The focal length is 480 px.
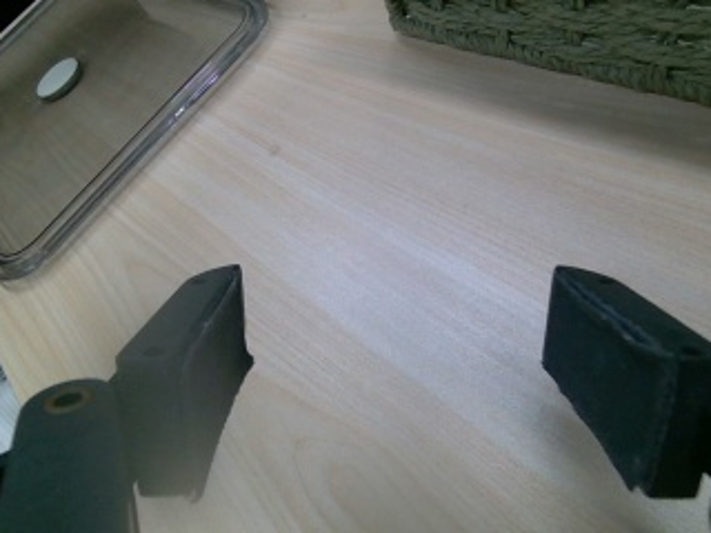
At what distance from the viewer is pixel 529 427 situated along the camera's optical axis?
123mm

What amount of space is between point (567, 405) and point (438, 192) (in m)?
0.08

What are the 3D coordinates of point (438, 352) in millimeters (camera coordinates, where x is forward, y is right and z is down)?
(141, 24, 25)

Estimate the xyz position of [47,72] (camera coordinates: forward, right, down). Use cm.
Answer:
(35.1, -22.7, -14.3)

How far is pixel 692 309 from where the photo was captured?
0.399 ft

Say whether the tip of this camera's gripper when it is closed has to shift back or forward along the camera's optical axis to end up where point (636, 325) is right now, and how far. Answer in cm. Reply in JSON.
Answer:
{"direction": "back", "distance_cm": 4.1}

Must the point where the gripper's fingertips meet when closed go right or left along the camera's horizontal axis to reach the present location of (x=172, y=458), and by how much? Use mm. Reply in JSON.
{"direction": "left", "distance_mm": 35}

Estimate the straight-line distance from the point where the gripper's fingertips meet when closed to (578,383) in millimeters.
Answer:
44

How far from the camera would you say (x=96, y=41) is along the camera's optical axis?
1.125ft

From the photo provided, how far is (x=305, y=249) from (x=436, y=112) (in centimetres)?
7.4

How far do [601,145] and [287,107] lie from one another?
135 millimetres

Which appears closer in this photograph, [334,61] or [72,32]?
[334,61]

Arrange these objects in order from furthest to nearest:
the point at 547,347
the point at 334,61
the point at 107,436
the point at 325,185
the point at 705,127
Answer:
the point at 334,61 > the point at 325,185 > the point at 705,127 > the point at 547,347 > the point at 107,436

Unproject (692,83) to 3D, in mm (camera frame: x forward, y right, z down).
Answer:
(143, 100, -55)

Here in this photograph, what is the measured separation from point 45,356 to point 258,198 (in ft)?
0.38

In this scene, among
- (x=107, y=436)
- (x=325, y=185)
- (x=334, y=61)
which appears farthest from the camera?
(x=334, y=61)

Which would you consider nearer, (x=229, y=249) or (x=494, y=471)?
(x=494, y=471)

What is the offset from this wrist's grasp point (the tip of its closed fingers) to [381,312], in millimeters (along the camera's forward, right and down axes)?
(43, 0, 8)

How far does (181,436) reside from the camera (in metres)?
0.07

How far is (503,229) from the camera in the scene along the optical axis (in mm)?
152

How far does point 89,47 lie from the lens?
13.46 inches

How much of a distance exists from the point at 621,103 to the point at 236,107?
170 millimetres

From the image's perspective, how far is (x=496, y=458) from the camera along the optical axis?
0.402ft

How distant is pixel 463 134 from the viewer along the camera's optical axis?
17.7 cm

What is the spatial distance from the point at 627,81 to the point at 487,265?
7.8cm

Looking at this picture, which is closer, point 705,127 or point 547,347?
point 547,347

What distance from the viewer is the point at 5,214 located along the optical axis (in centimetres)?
27.3
